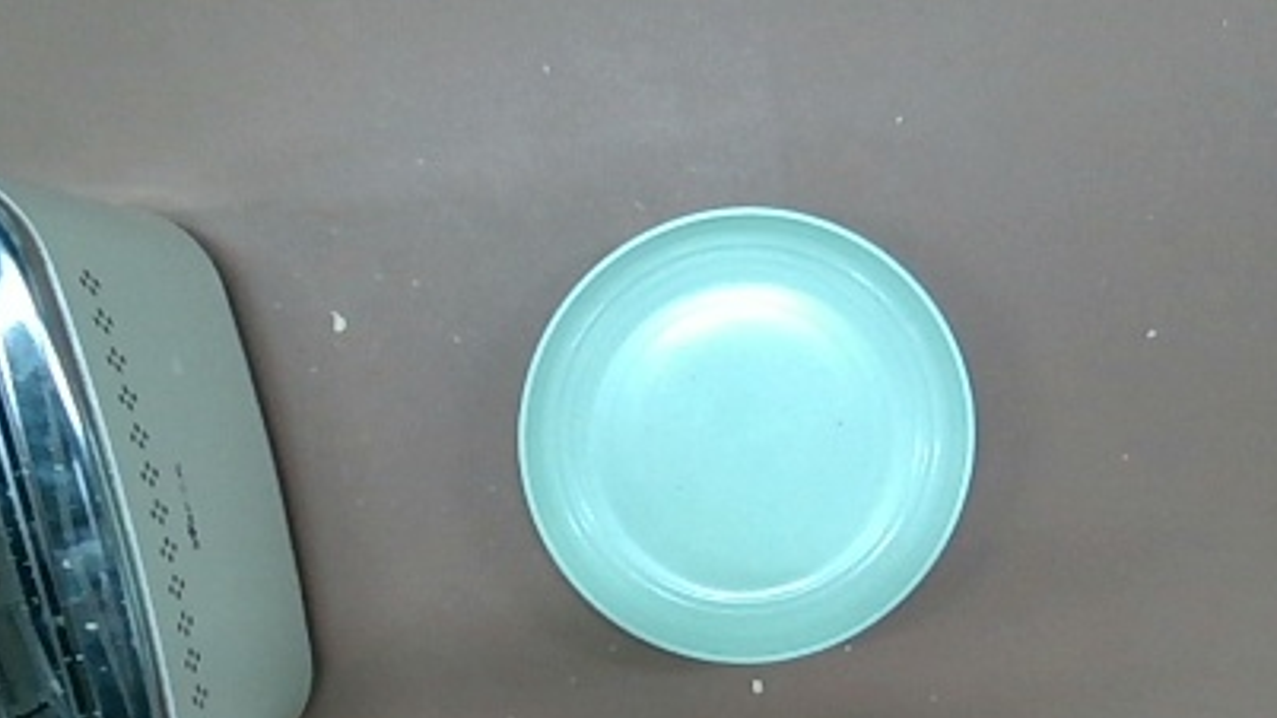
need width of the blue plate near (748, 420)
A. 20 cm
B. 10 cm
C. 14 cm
A.
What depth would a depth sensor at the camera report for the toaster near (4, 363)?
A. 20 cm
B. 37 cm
B.
